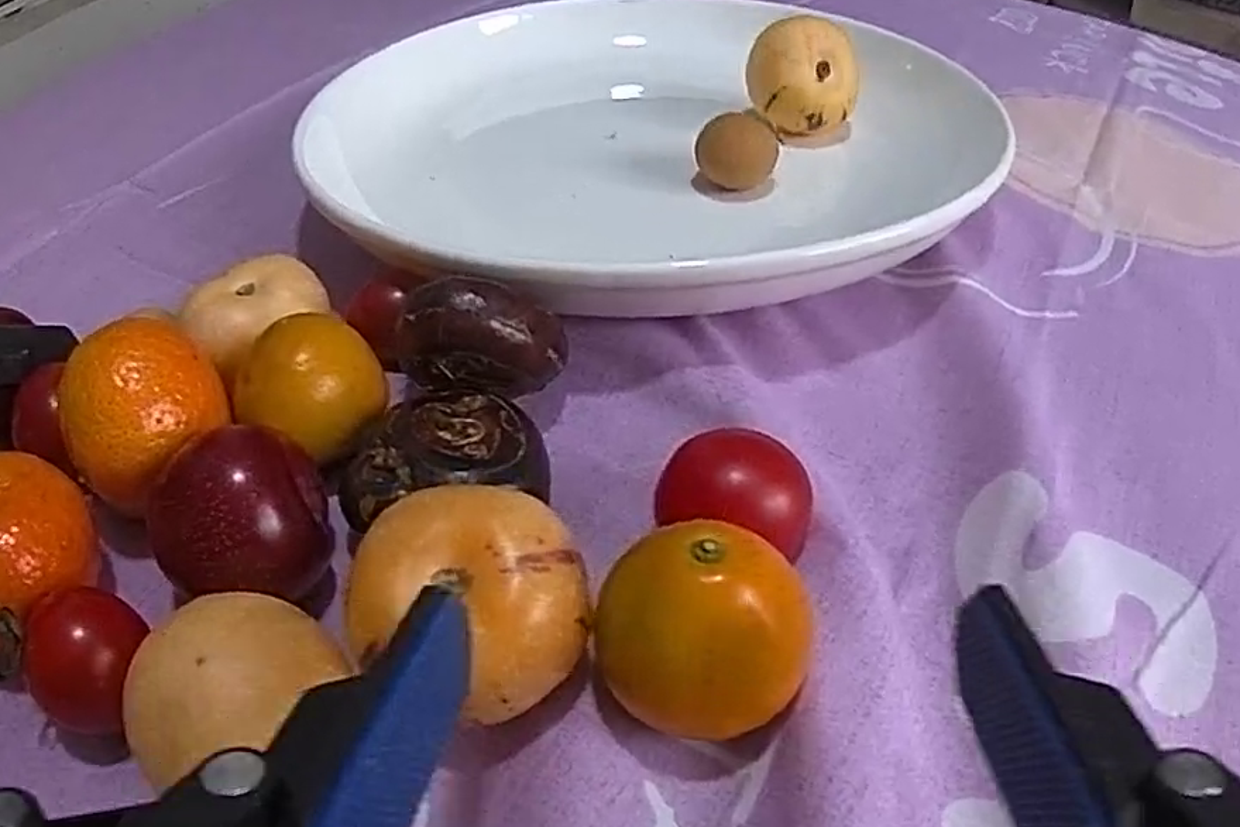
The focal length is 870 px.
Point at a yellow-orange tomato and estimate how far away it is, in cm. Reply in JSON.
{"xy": [706, 616], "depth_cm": 13.8}
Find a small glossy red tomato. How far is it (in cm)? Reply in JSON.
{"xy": [737, 476], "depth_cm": 17.0}
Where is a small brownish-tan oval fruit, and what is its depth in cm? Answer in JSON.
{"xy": [737, 151], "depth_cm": 28.2}
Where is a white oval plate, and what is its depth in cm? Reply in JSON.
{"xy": [517, 144], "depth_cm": 32.3}
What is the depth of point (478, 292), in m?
0.197
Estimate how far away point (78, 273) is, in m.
0.270
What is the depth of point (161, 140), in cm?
36.7
